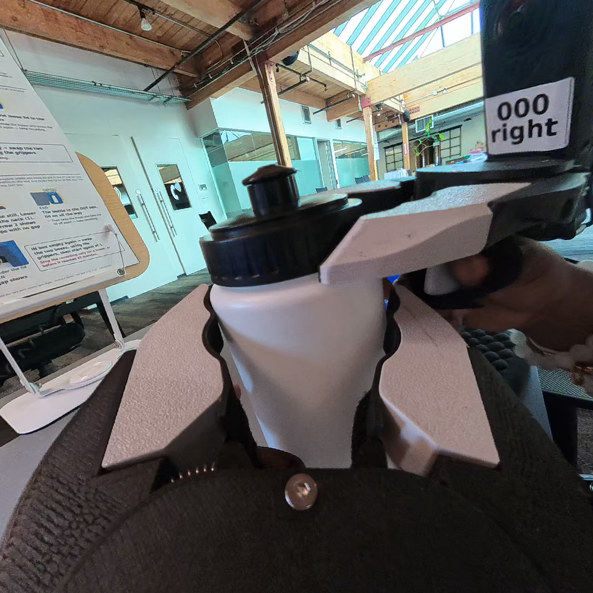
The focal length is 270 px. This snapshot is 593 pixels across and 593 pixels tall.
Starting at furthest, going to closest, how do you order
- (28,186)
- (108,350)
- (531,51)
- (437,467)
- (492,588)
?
(108,350), (28,186), (531,51), (437,467), (492,588)

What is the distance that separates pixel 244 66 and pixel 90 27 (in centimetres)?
198.0

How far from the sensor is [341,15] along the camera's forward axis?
11.624 feet

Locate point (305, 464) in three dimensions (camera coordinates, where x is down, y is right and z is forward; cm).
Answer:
(7.4, 0.4, 11.4)

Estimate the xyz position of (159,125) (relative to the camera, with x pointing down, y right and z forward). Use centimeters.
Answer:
(-295.1, -236.4, 489.0)

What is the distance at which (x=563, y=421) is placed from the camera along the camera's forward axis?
325 millimetres

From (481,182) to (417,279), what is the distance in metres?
0.054

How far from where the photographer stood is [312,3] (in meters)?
3.552

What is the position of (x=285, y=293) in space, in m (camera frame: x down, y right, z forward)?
(0.000, -0.003, 0.086)

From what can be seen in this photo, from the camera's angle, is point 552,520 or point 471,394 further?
point 471,394

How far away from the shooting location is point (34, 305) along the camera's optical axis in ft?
1.292

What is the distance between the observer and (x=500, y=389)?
2.77 inches

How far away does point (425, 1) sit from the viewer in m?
4.523

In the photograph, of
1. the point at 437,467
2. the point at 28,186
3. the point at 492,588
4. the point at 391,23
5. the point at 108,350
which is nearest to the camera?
the point at 492,588

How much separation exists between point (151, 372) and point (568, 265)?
0.711 ft

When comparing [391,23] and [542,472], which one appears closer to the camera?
[542,472]

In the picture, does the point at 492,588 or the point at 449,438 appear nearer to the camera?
the point at 492,588

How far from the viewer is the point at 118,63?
425.4 centimetres

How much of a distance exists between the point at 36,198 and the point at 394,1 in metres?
6.685

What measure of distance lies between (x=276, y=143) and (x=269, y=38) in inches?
50.38

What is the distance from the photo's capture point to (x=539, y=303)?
15.4 cm

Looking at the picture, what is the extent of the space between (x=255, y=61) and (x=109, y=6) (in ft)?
5.999

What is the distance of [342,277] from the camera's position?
3.10 inches
